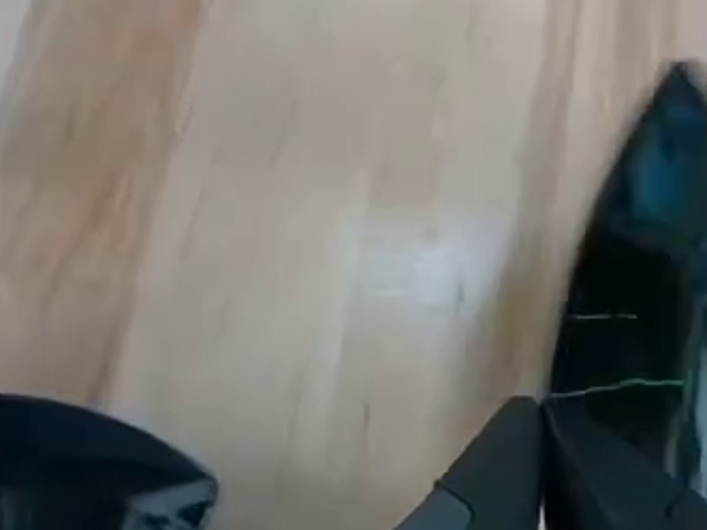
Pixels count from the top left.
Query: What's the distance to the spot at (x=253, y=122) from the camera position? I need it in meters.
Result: 0.15
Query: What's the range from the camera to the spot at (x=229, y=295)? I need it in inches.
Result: 6
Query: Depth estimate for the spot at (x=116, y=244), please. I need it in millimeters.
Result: 147
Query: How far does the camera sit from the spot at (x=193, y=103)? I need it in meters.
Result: 0.15
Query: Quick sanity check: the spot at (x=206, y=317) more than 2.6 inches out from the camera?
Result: yes
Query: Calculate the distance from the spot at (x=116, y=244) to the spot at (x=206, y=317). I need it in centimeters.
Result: 2
